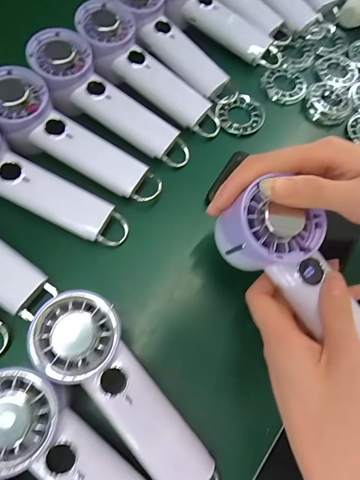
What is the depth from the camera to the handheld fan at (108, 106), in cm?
32.9
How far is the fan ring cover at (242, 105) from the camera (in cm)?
36.8
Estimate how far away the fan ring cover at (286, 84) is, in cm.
39.1
